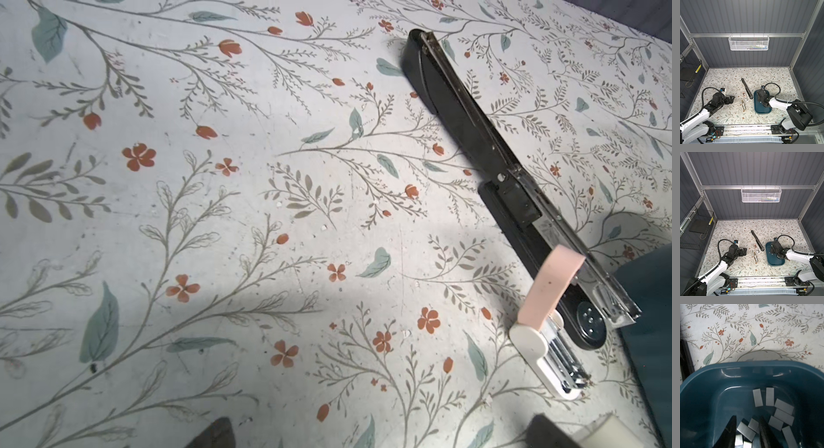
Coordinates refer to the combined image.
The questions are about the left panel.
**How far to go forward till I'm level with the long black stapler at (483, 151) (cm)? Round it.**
The fingertips would draw level with the long black stapler at (483, 151) after a forward move of 20 cm.

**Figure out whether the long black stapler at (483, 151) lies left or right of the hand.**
Horizontally, the long black stapler at (483, 151) is offset from the gripper to the right.

